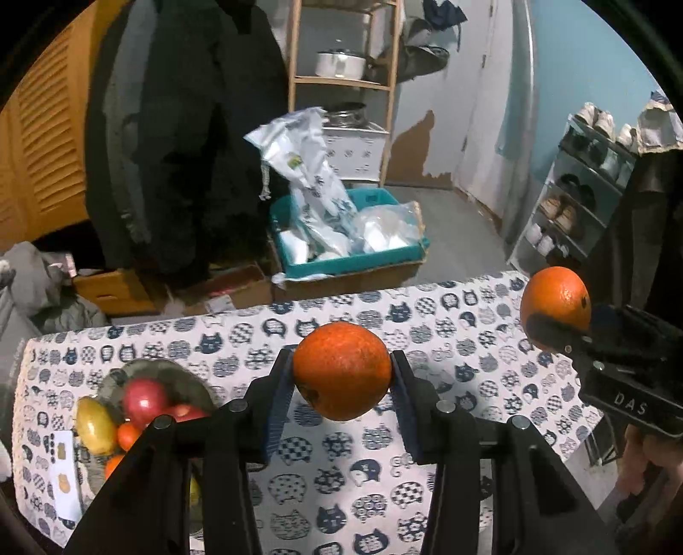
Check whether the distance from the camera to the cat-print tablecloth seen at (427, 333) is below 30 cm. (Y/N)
N
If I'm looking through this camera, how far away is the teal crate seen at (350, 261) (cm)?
54.1 cm
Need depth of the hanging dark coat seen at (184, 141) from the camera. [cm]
36.5 cm
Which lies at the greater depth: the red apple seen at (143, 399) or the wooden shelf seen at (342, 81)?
the wooden shelf
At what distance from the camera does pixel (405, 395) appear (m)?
0.086 m
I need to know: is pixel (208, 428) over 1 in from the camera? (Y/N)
Y
